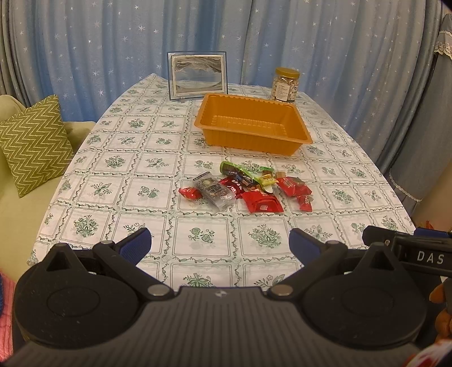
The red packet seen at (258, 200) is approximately 3.4 cm in width.
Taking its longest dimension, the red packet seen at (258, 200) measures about 6.0 cm.
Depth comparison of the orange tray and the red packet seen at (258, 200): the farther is the orange tray.
